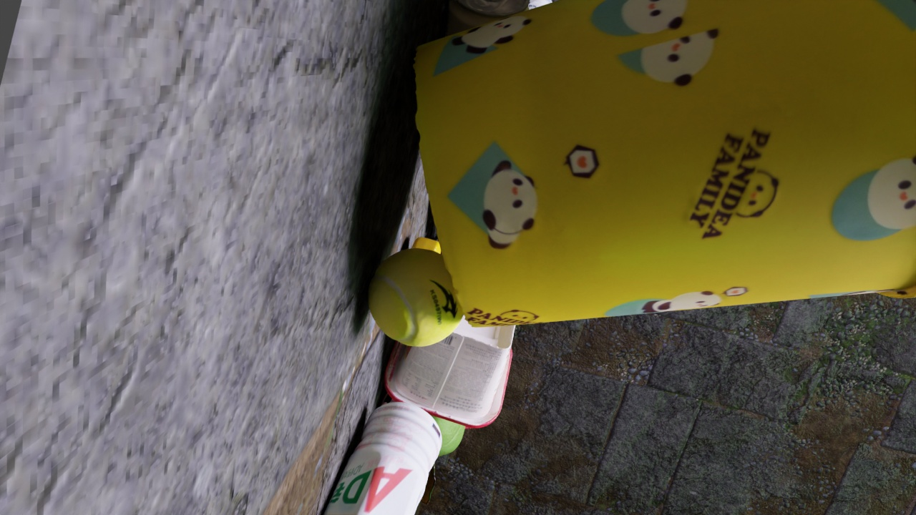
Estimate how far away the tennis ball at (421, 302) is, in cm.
43.7
